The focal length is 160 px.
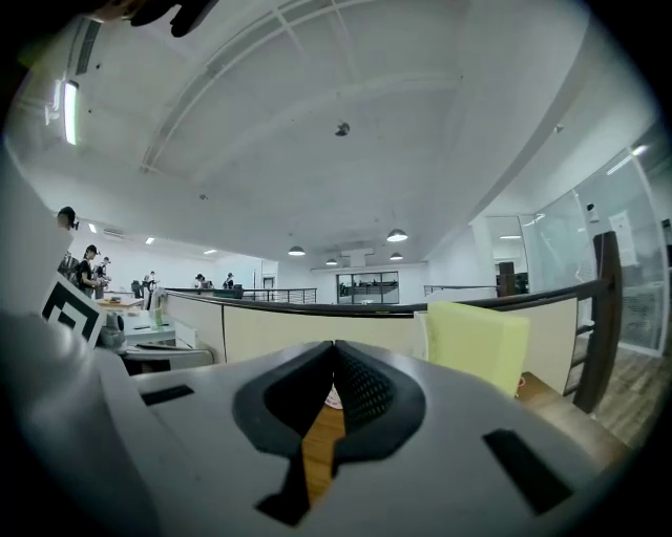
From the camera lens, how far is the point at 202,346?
0.87m

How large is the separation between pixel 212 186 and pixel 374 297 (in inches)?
266.04

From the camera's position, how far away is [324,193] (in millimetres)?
3830

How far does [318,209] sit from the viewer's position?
4.57 meters

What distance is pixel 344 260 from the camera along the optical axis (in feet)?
23.62

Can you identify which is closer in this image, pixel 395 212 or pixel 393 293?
pixel 395 212

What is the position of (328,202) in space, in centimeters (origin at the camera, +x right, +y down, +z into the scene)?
(-26.4, -177.1, 426.6)

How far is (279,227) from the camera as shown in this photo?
5.37m

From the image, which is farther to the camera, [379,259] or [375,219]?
[379,259]

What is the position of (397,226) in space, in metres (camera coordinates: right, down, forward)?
(2.161, -1.440, 5.421)

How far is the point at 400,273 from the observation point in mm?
6506

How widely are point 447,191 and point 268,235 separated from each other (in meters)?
5.62

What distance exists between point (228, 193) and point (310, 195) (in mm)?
2122

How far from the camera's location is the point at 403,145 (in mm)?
2313

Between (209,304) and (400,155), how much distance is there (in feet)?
11.74

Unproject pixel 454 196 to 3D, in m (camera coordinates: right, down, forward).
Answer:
(2.160, -1.285, 2.408)

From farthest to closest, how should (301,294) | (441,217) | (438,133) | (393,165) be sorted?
(301,294), (441,217), (393,165), (438,133)

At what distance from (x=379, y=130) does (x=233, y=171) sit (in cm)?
294.9

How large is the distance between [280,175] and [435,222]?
406.0 cm

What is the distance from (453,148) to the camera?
188.7 centimetres

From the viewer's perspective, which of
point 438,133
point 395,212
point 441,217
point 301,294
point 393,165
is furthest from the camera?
point 301,294

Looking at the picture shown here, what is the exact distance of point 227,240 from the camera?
5.05 meters

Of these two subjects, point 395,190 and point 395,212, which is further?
point 395,212
